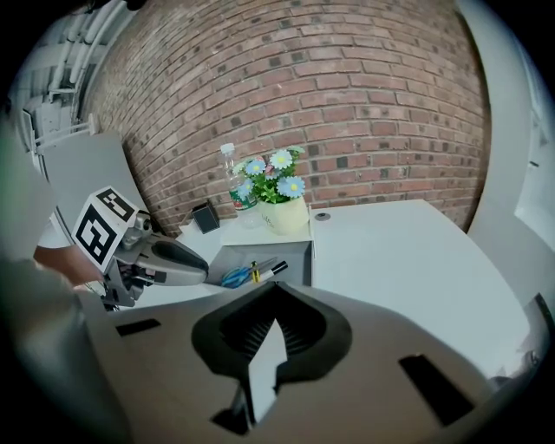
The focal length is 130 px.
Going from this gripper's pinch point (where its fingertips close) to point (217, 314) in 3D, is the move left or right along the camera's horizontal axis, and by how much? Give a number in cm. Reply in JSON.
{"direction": "left", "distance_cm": 2.3}

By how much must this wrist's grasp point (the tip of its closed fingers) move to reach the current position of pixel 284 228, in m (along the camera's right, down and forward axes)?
(0.020, -0.031, 0.186)

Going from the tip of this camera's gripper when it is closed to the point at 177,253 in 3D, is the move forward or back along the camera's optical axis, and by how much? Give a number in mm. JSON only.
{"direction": "forward", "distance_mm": 81}

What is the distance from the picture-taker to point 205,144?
47.9cm

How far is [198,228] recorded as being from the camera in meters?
0.60

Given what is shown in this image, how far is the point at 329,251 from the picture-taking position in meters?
0.32

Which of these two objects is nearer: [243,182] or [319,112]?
[243,182]

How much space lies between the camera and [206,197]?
0.62m

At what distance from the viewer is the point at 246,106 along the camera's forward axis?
1.265 ft

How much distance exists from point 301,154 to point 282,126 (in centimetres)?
12.6

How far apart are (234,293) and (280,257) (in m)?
0.26

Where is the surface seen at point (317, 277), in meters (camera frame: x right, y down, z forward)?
(0.085, 0.130, 0.267)

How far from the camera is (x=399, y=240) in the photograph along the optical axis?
28.0 centimetres

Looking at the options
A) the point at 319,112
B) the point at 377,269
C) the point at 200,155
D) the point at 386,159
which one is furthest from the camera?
the point at 200,155

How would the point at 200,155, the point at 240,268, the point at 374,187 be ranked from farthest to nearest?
the point at 200,155 → the point at 374,187 → the point at 240,268

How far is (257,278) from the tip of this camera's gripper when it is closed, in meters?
0.18

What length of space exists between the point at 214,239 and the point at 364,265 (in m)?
0.52

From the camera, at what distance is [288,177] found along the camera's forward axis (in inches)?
9.42

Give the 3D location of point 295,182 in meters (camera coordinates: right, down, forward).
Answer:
(0.028, -0.062, 0.219)

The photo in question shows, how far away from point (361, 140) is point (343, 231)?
13.34 inches

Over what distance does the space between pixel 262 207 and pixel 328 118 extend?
38.9cm

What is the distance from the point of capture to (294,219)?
28.8 centimetres

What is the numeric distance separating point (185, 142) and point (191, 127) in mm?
78

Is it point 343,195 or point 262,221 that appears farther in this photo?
point 343,195

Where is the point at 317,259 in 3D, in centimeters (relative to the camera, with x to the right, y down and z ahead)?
(9.7, 10.2, 31.2)

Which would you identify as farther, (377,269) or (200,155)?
(200,155)

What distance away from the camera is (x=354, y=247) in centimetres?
31.2
